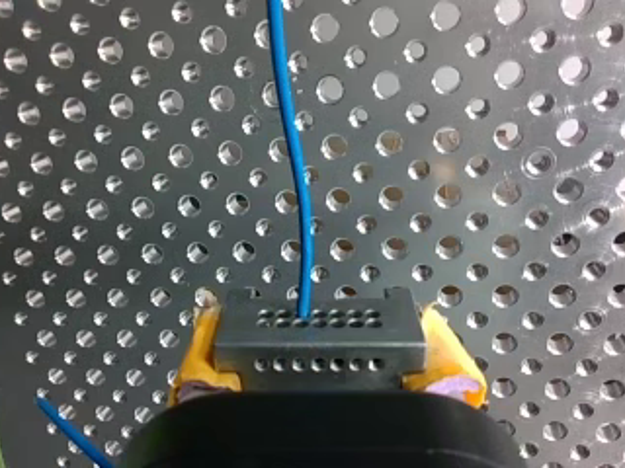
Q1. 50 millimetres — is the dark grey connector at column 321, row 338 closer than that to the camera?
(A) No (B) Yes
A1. (A) No

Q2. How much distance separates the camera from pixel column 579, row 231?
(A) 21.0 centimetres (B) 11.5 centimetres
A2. (A) 21.0 centimetres

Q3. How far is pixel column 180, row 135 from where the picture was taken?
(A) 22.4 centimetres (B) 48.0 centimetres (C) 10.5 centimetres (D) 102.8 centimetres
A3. (A) 22.4 centimetres

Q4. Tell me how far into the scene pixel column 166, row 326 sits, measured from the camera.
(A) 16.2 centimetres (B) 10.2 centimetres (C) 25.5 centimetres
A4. (C) 25.5 centimetres

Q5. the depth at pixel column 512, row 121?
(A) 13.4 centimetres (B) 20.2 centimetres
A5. (B) 20.2 centimetres

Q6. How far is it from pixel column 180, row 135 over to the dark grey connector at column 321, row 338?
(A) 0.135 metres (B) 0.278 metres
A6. (A) 0.135 metres

